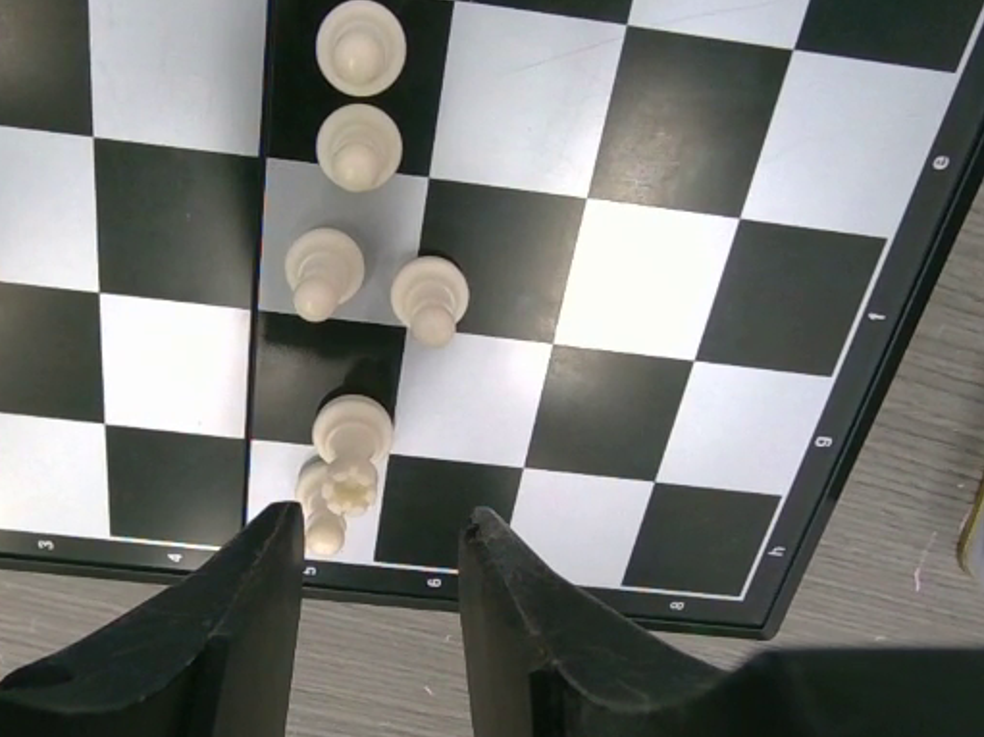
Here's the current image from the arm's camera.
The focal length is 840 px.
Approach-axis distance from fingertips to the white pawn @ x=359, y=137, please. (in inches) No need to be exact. Around 2 inches
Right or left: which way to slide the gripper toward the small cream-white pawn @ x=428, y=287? Right
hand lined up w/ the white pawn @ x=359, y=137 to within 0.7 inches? No
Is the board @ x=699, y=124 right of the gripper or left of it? Right
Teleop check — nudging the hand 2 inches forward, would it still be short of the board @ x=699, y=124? Yes
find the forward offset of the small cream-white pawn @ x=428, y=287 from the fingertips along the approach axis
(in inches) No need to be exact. Around 2 inches
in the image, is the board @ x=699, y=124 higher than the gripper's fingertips Yes
